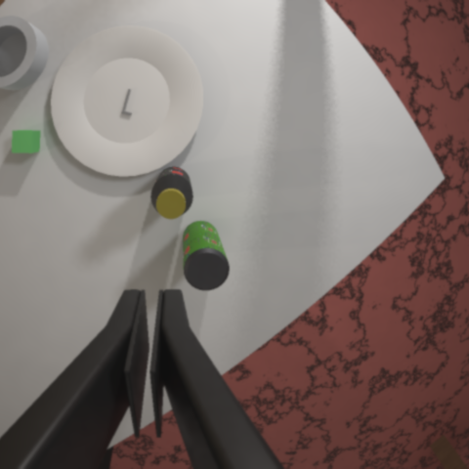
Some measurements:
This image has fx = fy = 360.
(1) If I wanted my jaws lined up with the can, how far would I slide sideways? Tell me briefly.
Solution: Roughly 0.034m to the right for the can.
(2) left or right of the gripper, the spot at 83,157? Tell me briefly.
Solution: Left, I think.
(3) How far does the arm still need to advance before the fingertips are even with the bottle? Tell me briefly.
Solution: About 0.254m.
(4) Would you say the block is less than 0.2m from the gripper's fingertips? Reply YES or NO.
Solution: NO.
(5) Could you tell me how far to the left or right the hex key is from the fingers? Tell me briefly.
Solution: 0.068m to the left or so.
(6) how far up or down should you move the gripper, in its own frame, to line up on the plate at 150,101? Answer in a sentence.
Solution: The plate is 0.091m up.
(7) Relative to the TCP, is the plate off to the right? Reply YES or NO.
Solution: NO.
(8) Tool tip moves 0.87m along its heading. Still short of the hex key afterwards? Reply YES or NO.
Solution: NO.
